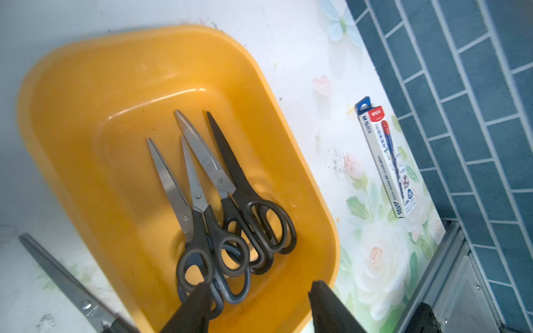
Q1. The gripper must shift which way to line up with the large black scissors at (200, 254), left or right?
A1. left

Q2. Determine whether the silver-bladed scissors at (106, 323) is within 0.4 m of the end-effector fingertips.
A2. yes

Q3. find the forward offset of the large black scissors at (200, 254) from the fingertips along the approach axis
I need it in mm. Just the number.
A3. 53

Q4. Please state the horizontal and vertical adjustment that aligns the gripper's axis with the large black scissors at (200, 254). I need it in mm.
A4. 51 left, 40 down

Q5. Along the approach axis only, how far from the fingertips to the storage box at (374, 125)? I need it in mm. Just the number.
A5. 245

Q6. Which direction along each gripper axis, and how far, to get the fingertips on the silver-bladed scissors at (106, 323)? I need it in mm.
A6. 125 left, 79 down, 22 forward

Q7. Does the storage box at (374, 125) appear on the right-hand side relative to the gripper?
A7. yes

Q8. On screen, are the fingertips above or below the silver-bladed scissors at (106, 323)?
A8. above

